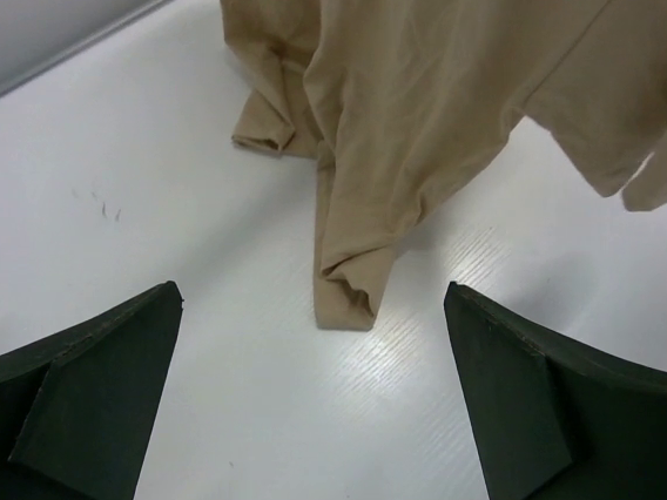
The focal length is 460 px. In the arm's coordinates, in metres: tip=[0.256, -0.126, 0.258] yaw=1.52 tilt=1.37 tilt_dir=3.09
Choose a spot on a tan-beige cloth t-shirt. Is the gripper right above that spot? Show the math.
Tan-beige cloth t-shirt: pixel (396, 66)
Where the gripper would land: (335, 409)
Error right in the picture ≈ 0.055 m
Error up in the picture ≈ 0.228 m
Picture right, in the arm's axes = (cos(yaw), sin(yaw)) = (cos(1.52), sin(1.52)) = (0.051, 0.999)
Picture up, in the arm's axes = (-sin(yaw), cos(yaw)) = (-0.999, 0.051)
Move = error right * picture right + error up * picture up = 0.055 * (0.051, 0.999) + 0.228 * (-0.999, 0.051) = (-0.225, 0.067) m
New position = tip + move = (0.256, -0.126) + (-0.225, 0.067) = (0.031, -0.059) m
Distance to move = sqrt((-0.225)^2 + 0.067^2) = 0.235 m
Lined up (within 0.02 m)? 0.235 >= 0.02, so no
